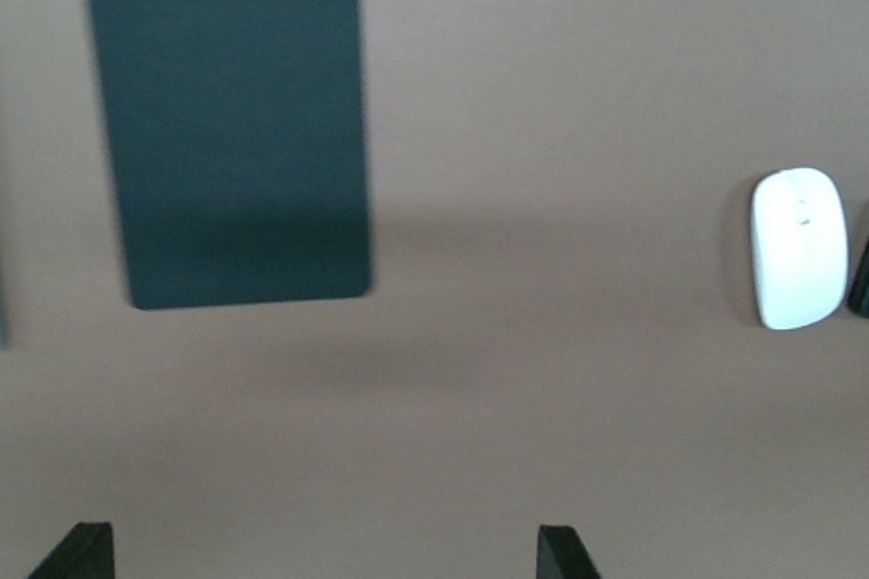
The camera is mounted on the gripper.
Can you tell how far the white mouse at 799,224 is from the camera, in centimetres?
Approximately 47.5 cm.
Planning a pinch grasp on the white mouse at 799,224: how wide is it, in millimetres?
It's about 65 mm across.
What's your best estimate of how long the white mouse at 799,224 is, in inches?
I'd put the white mouse at 799,224 at 4.3 in.
